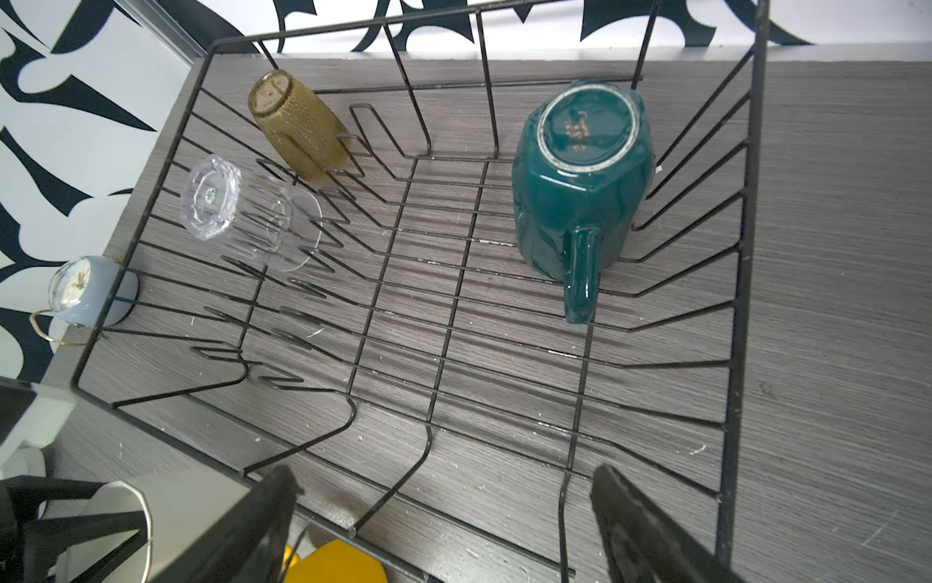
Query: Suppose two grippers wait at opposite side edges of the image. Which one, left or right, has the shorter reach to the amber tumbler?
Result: Left
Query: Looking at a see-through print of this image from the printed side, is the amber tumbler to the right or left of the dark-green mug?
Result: Left
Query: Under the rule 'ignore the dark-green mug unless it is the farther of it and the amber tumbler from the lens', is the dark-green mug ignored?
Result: Yes
